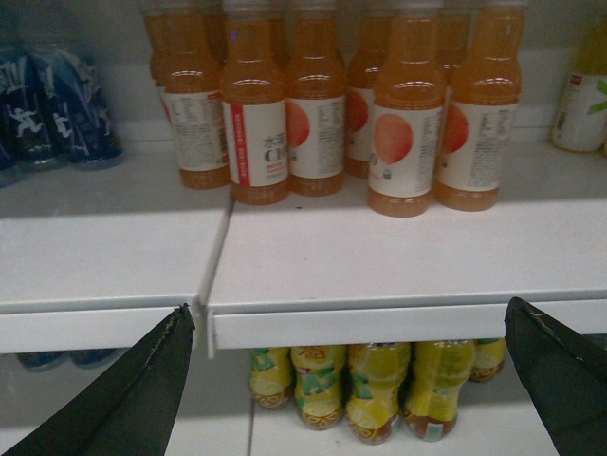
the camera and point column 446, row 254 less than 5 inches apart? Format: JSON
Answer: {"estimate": false}
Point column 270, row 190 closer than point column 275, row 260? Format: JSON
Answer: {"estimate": false}
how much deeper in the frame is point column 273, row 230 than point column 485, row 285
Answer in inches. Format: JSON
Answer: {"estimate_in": 2.9}
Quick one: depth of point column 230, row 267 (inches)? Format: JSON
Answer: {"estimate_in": 12.3}
